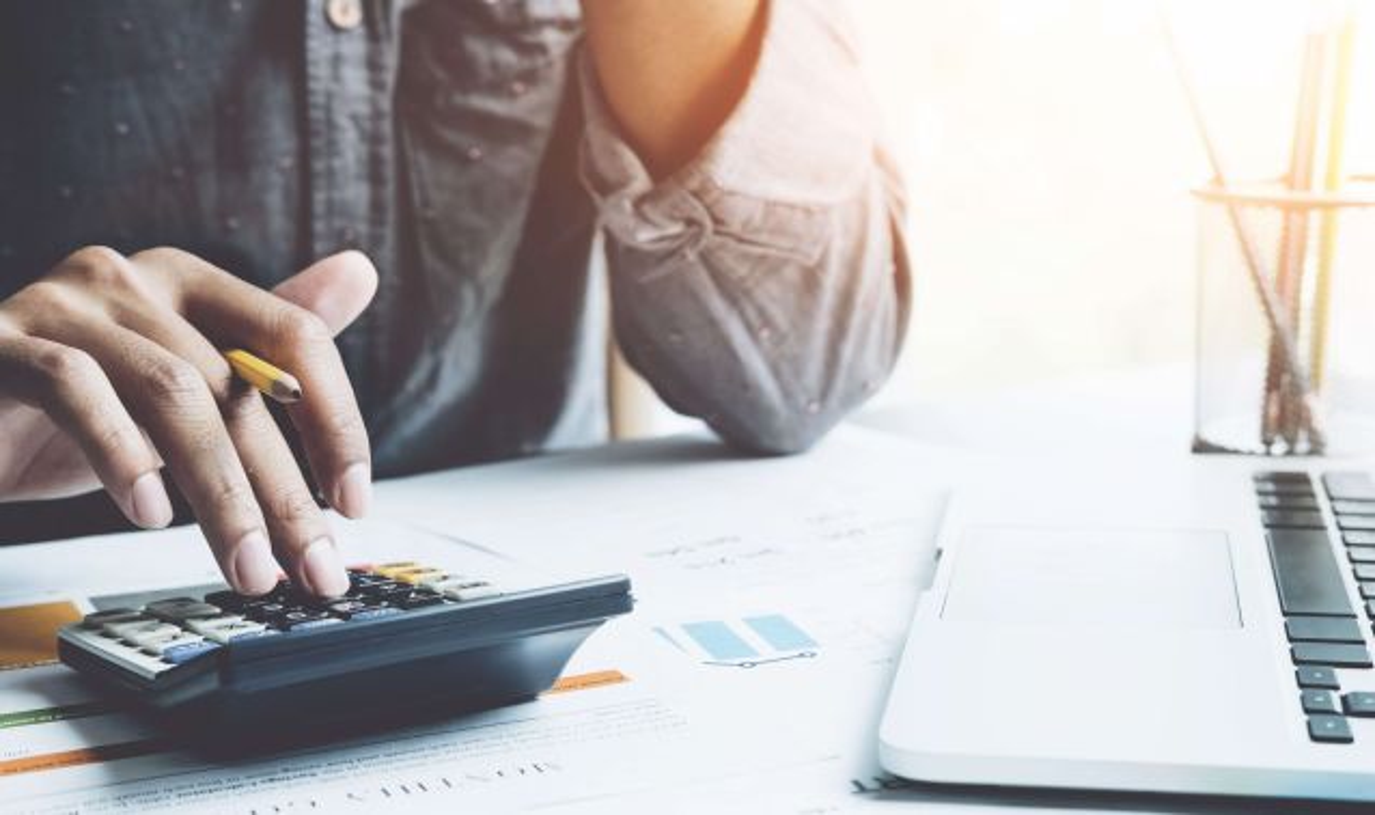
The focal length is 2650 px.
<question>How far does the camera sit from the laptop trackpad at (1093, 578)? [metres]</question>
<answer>0.746</answer>
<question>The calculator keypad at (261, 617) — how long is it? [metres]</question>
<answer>0.110</answer>
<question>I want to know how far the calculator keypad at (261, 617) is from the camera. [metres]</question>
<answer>0.672</answer>
